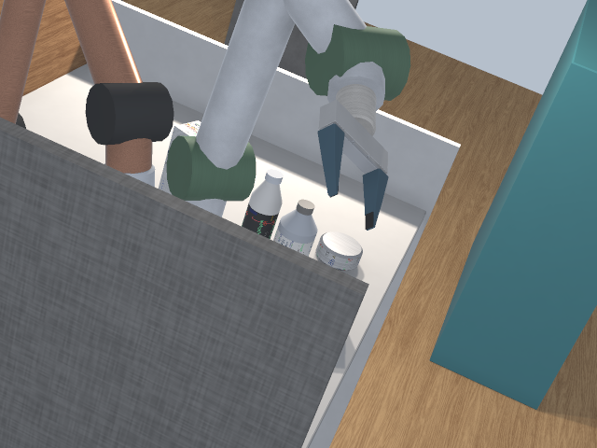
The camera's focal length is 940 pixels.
Taking 1 m as the threshold, is point (288,205) beyond it from the camera? Reply YES or NO. -> YES
Pick the nearer of point (341,29) and the bottle at (264,205). -> point (341,29)
Is point (240,0) located more distant from the camera compared to the can at (339,251)? Reply YES or NO. -> YES
quick q: point (264,198) under 0.7 m from the cam? Reply YES or NO. -> NO
